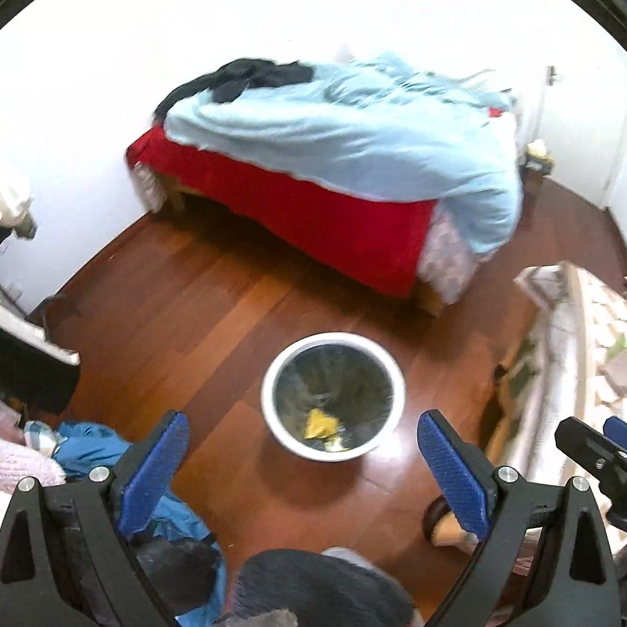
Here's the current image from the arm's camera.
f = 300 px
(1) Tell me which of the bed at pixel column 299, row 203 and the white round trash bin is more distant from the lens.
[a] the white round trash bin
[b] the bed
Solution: [b]
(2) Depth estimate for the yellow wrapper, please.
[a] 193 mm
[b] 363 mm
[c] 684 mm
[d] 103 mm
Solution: [c]
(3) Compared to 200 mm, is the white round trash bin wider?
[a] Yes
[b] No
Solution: [a]
